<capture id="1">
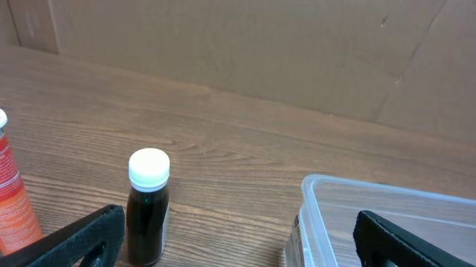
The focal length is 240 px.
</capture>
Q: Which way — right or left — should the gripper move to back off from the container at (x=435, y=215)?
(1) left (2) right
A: (1) left
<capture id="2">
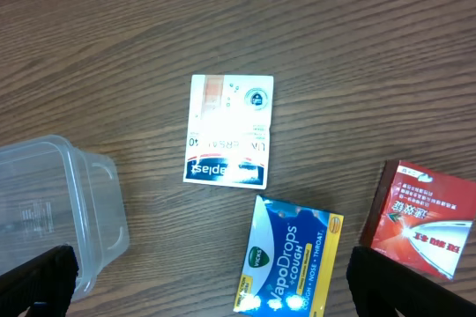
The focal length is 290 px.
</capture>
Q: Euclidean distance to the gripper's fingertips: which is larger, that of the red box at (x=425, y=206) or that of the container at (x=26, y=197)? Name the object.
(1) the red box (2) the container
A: (2) the container
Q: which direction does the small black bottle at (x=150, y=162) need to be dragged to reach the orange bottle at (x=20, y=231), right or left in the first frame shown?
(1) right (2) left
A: (2) left
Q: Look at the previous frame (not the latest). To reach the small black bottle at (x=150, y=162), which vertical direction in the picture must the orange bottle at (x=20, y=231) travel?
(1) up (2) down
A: (1) up
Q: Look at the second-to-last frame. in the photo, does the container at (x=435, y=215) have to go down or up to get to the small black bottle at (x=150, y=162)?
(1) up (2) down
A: (1) up
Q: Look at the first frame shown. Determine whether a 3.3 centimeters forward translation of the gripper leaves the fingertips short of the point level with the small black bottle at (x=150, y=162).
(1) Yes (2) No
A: (1) Yes
